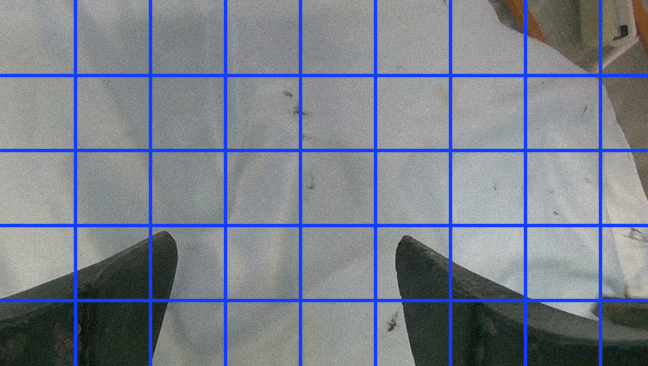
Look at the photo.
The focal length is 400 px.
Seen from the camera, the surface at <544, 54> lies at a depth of 28.8 centimeters.
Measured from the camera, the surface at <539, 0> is 49.4 centimeters away.
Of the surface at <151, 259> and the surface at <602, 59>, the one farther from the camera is the surface at <602, 59>.
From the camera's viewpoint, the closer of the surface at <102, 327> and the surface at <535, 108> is the surface at <102, 327>.
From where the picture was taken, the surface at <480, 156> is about 22.9 centimeters away.
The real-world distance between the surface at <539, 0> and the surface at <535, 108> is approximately 31.7 centimeters.
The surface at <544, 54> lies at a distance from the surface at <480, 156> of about 11.6 centimeters.
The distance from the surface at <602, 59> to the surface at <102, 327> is 59.0 centimeters.
